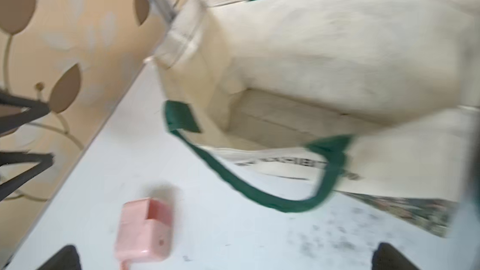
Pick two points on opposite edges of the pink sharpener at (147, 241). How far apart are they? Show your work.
Real size ≈ 8.3 cm
Endpoints: (116, 239), (170, 243)
Size in pixels = √((170 − 116)² + (243 − 239)²) = 54 px
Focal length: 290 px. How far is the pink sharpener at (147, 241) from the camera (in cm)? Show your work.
Distance = focal length × real size / size in pixels = 290 × 8.3 / 54 = 44.6 cm
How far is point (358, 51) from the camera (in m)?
0.374
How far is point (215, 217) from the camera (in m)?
0.447
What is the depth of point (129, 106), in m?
0.670
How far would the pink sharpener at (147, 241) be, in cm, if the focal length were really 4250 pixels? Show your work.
Distance = focal length × real size / size in pixels = 4250 × 8.3 / 54 = 653.2 cm
